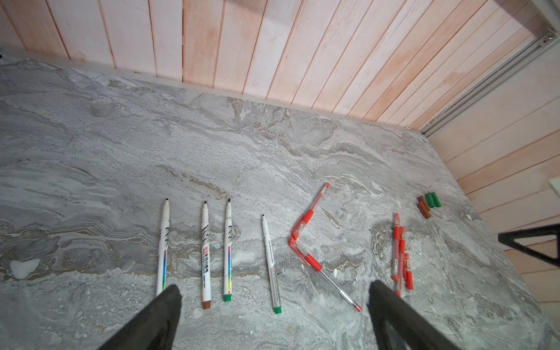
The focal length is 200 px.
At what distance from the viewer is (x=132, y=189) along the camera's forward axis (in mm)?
275

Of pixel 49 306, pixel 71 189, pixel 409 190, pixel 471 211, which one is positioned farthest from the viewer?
pixel 471 211

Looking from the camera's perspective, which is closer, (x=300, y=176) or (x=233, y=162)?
(x=233, y=162)

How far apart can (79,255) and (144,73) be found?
0.344m

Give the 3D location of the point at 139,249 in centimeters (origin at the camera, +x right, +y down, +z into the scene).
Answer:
(-16.8, 8.0, 24.4)

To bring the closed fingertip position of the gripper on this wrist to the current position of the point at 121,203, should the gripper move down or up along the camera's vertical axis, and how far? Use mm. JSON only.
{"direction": "up", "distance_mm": 22}

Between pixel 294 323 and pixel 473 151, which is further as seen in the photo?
pixel 473 151

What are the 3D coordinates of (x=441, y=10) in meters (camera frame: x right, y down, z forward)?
(0.382, -0.362, 0.448)

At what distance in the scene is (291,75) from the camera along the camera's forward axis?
49.0cm

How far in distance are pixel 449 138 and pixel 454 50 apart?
1.067 ft

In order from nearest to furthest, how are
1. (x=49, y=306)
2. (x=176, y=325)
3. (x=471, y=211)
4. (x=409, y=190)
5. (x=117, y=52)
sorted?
(x=176, y=325) < (x=49, y=306) < (x=117, y=52) < (x=409, y=190) < (x=471, y=211)

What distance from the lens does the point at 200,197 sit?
30.5 centimetres

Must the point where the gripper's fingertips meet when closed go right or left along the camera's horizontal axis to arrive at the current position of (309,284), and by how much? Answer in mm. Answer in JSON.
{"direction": "right", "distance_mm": 55}

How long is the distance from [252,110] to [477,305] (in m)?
0.631

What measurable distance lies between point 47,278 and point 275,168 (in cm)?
32.5

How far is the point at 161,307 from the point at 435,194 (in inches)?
28.54

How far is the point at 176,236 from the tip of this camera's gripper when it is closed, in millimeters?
218

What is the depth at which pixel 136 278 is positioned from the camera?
0.230 metres

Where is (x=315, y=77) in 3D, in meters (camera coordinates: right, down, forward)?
(0.108, -0.251, 0.509)

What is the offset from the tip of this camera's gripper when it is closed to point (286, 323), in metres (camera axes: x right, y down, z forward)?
(0.018, 0.129, 0.172)

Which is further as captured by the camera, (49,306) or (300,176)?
(300,176)

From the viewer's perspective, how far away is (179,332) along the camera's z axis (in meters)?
0.221

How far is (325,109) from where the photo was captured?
0.604 metres

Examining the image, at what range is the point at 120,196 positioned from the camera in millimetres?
265

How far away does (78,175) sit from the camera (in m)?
0.258

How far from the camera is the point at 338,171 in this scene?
0.458 m

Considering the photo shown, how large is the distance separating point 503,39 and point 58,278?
1035 millimetres
